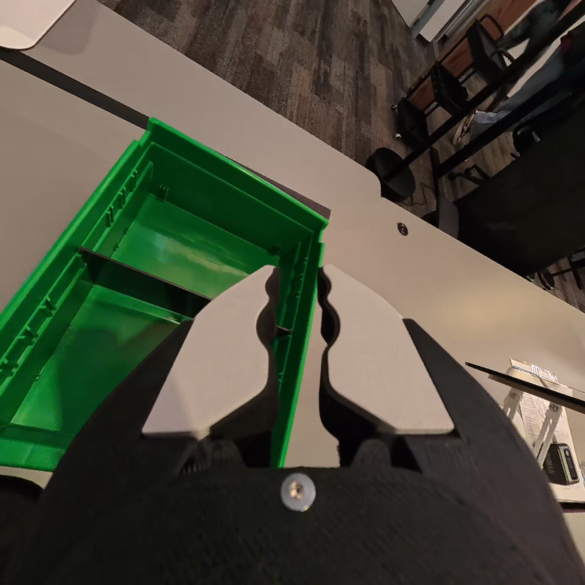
Q1. how far is the surface at (x=119, y=319) from the surface at (x=39, y=454) in real life
Measure in centimetres. Roughly is fine. Number only.
A1. 13

Q2. What distance separates the surface at (x=119, y=319) from the camera (centimetres)? Roughly is fine. Number only.
A2. 31

Q3. I'd like the distance from the camera to the surface at (x=39, y=454). Measure in centimetres. Roughly is fine. Number only.
A3. 21

Q4. how far the surface at (x=215, y=292) from the surface at (x=373, y=231)
Measure in centimetres. Roughly is fine. Number only.
A4. 34

Q5. Which one is closer to the lens, the surface at (x=69, y=290) or the surface at (x=373, y=231), in this image?
A5. surface at (x=69, y=290)

Q6. Compute the depth of the surface at (x=413, y=175) in camera coordinates. Measure in centimetres. Roughly is fine. Number only.
A6. 197

Q7. The surface at (x=68, y=432) — depth (centimetres)? Roughly is fine. Number only.
A7. 26

